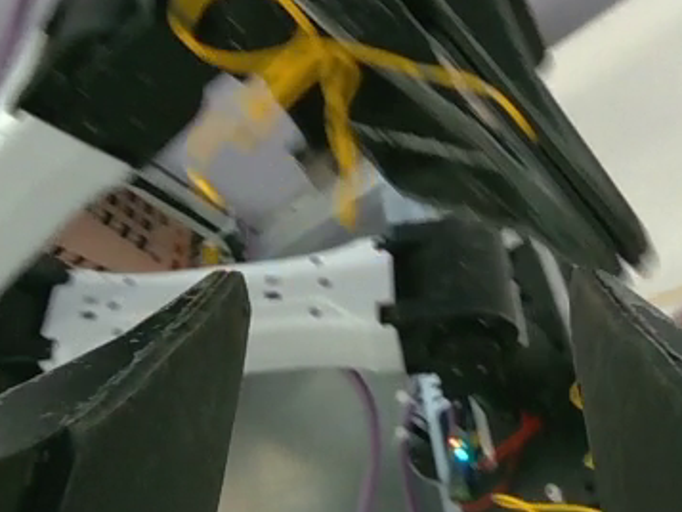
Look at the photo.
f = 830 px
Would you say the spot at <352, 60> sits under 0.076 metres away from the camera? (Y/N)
N

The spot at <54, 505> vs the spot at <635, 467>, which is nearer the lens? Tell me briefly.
Pretty sure it's the spot at <54, 505>.

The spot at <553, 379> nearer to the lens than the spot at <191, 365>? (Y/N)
N

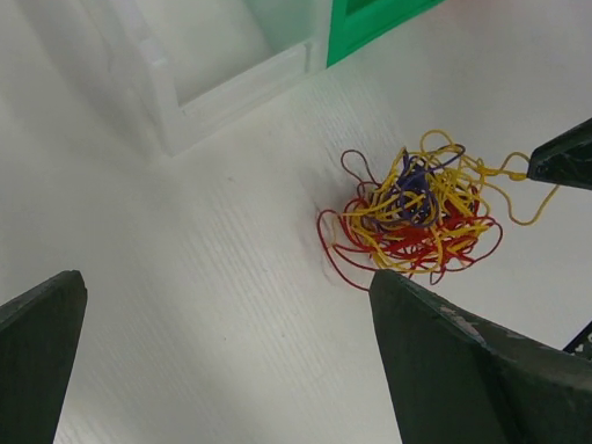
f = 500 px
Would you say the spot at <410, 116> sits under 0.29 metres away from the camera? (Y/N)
N

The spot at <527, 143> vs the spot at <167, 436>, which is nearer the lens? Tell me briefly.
Pretty sure it's the spot at <167, 436>.

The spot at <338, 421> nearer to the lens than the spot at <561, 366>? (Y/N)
N

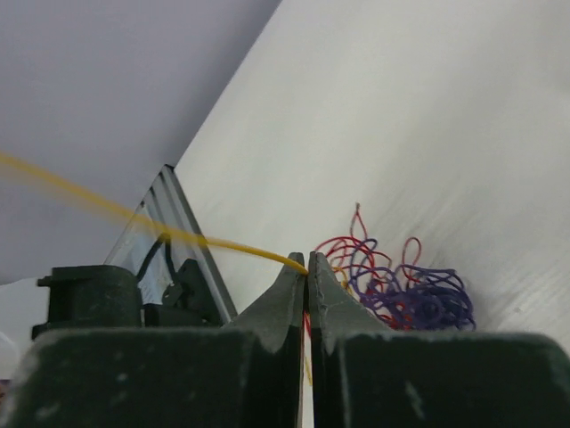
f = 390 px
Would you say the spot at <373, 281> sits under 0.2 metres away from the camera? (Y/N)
N

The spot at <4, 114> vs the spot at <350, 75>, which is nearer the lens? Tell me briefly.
Pretty sure it's the spot at <350, 75>.

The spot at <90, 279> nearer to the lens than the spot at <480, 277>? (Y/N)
N

